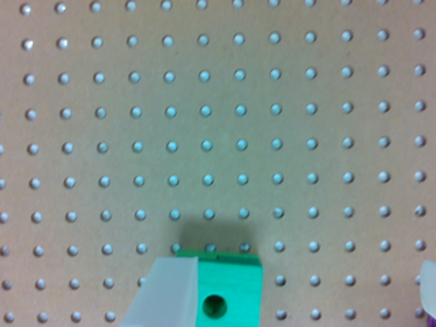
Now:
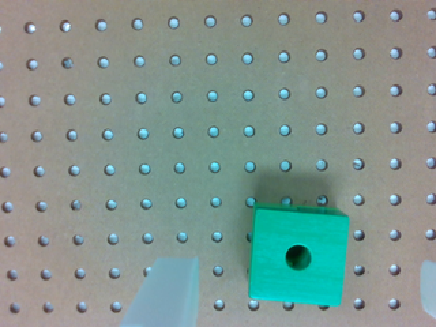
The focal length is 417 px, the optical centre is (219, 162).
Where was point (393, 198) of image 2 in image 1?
[312, 245]
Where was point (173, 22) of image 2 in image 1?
[98, 77]
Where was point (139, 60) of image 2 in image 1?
[66, 112]
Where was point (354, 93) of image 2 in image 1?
[273, 146]
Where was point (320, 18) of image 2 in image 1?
[239, 75]
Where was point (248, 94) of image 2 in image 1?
[172, 146]
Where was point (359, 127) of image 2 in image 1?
[278, 177]
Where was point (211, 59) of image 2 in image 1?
[136, 112]
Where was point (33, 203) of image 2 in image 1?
out of view
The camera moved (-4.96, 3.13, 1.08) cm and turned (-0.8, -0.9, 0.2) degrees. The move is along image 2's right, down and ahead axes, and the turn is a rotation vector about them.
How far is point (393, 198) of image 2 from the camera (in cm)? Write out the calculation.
In image 1: (312, 245)
Lens distortion: small
Corrected for the turn = (312, 245) rotated by (0.8, 0.9, -0.2) degrees = (319, 239)
Shift in x = 319 - 393 = -74 px
Pixels from centre = 319 - 219 = 100 px
Depth = (focal length * move right - pixels from centre * move ahead) / shift = (417 * (-4.96) - 100 * 1.08) / (-74) = (-2068.32 - 108) / (-74) = -2176.32 / (-74) = 29.4 cm
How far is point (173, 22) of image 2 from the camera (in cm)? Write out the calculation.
In image 1: (98, 77)
Lens distortion: small
Corrected for the turn = (98, 77) rotated by (0.8, 0.9, -0.2) degrees = (104, 72)
Shift in x = 104 - 173 = -69 px
Pixels from centre = 104 - 219 = -115 px
Depth = (focal length * move right - pixels from centre * move ahead) / shift = (417 * (-4.96) - (-115) * 1.08) / (-69) = (-2068.32 - (-124.2)) / (-69) = -1944.12 / (-69) = 28.2 cm
